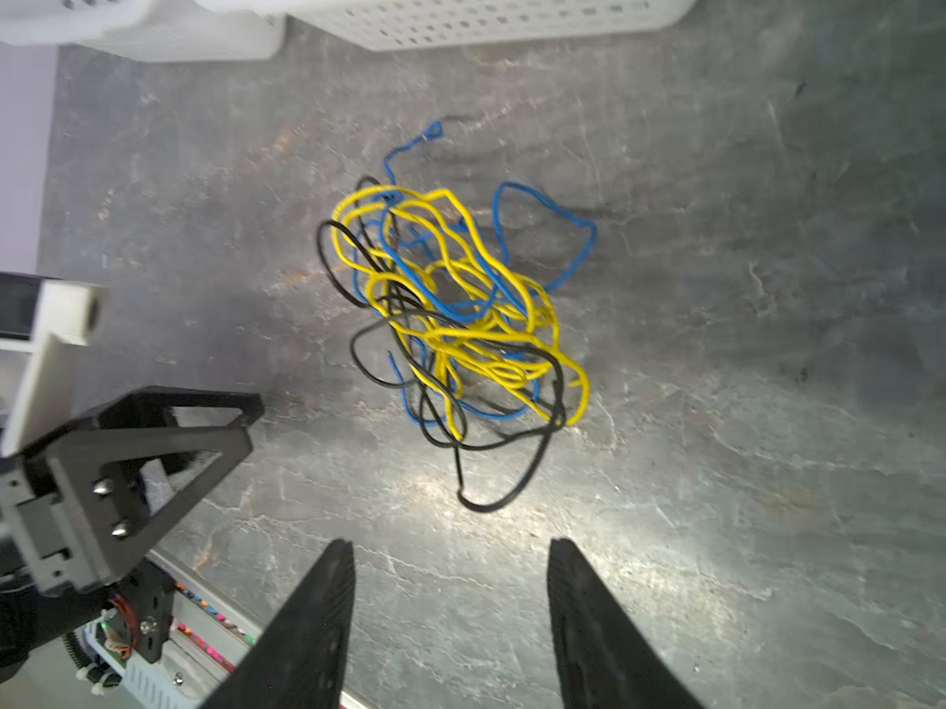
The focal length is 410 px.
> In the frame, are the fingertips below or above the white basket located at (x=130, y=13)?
Below
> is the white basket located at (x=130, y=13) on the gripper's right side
No
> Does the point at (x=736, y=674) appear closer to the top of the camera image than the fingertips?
No
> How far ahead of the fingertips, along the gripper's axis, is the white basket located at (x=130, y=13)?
Approximately 213 millimeters
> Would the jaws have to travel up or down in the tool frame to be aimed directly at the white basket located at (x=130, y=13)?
Up
